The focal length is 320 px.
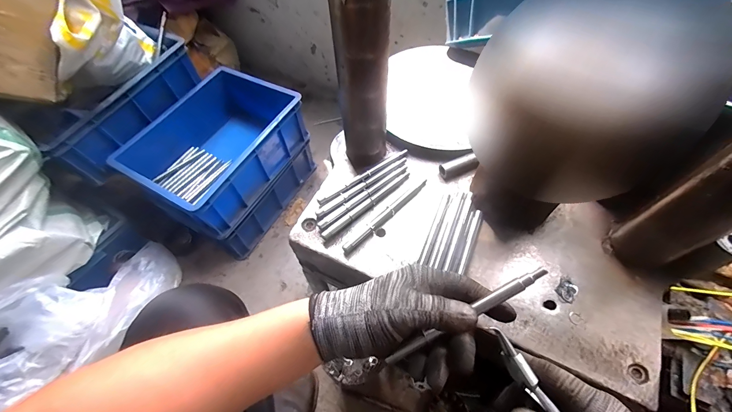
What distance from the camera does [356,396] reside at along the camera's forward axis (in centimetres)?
71.2

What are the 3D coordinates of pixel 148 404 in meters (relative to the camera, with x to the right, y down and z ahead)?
(-0.177, 0.161, 0.260)

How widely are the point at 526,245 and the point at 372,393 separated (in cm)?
50.0

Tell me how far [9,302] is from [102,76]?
0.498 m

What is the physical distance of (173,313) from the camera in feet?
1.280

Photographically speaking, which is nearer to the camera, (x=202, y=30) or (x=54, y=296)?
(x=54, y=296)

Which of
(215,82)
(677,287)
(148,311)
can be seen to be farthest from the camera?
(215,82)

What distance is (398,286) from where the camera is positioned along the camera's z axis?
273 millimetres

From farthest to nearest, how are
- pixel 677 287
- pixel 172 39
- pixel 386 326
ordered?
pixel 172 39 > pixel 677 287 > pixel 386 326

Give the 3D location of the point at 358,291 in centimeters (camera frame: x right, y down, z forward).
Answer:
(-0.6, 7.6, 28.5)

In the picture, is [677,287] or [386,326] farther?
[677,287]

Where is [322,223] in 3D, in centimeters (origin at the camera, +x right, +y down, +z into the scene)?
(-6.1, 2.4, 44.4)

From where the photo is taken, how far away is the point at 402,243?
0.434 m

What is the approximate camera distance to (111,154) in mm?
739

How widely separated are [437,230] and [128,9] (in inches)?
36.43

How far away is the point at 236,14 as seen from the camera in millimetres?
1100

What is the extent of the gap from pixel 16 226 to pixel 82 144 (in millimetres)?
199

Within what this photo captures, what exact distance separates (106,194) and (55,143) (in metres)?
0.249

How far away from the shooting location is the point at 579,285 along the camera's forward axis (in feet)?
1.308

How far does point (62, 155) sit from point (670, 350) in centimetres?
112.3

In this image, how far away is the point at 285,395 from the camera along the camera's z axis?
0.682m

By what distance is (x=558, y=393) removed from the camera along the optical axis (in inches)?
10.20
